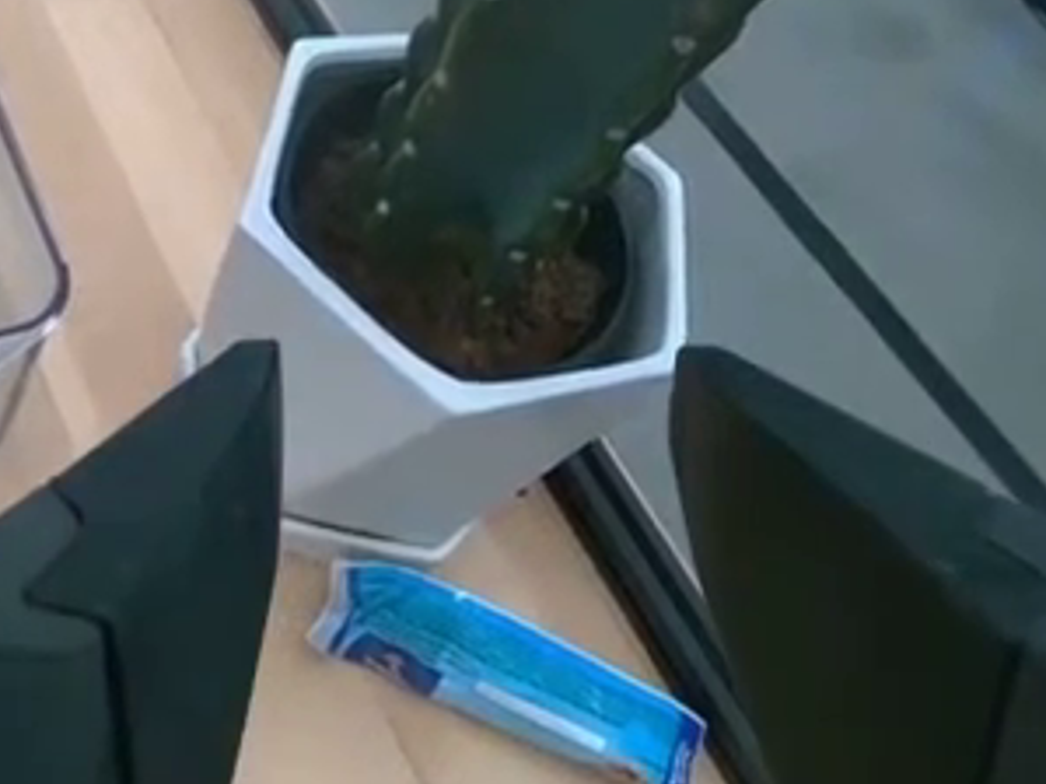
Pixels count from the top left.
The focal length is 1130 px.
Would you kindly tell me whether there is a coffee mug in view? No, there is no coffee mug in view.
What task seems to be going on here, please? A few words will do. Reaching for a blue wrapped packet
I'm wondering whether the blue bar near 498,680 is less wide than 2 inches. yes
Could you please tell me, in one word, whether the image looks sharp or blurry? Blurry
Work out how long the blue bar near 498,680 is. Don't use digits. five inches
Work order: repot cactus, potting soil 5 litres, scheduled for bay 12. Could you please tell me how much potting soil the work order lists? The work order lists 5 litres of potting soil.
